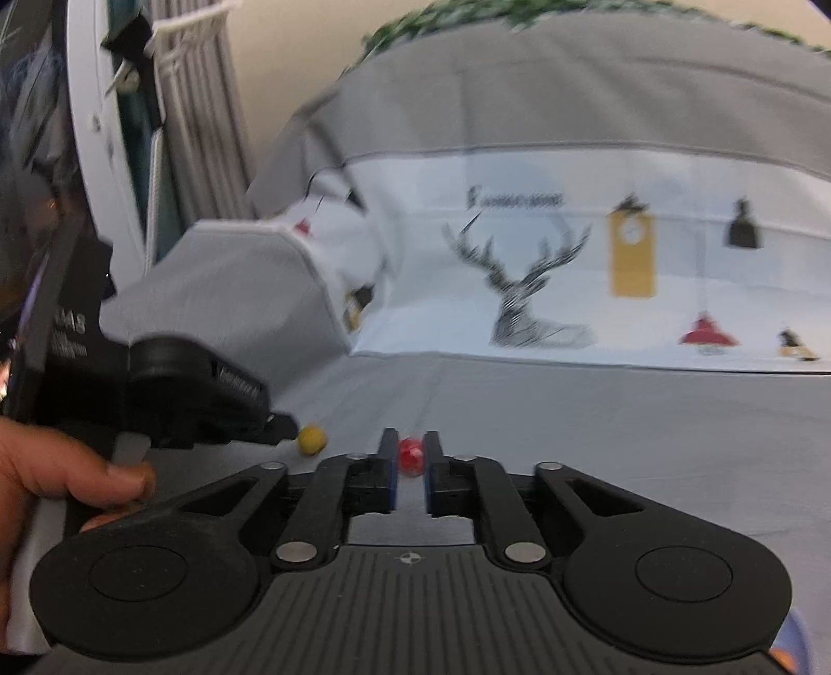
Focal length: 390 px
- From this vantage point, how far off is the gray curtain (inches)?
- The depth of the gray curtain is 28.4 inches.
